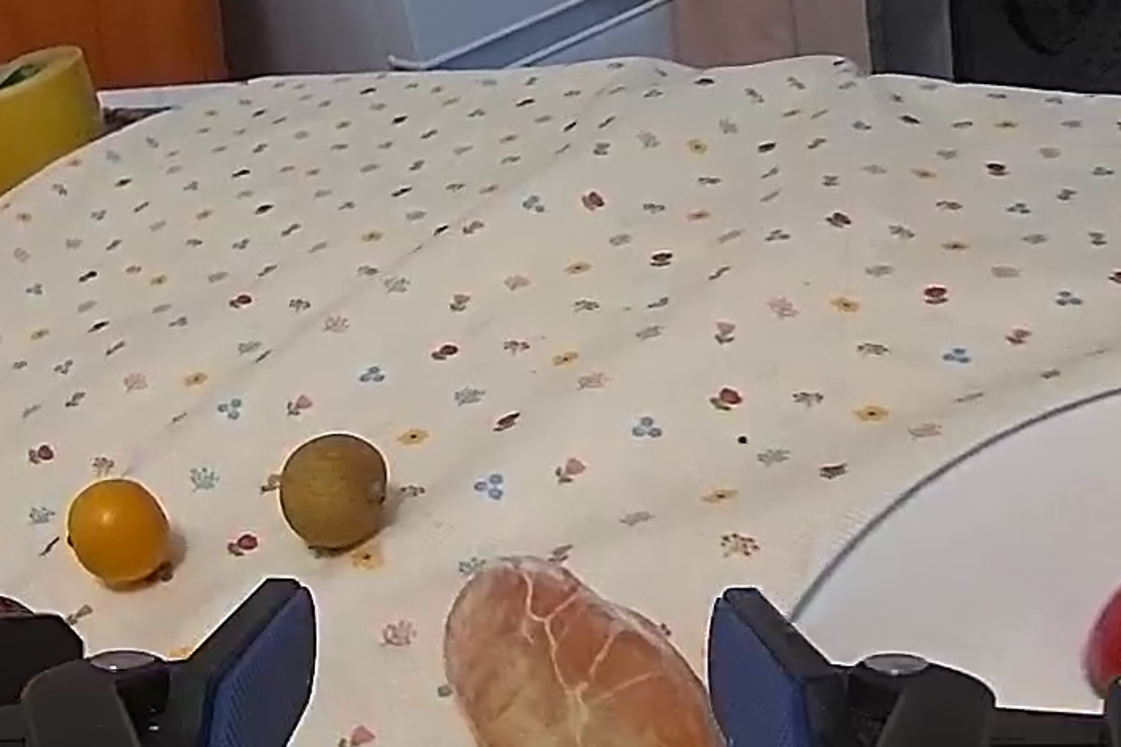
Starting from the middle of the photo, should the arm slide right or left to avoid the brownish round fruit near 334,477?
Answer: Right.
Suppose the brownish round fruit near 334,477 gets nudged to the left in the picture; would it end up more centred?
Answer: No.
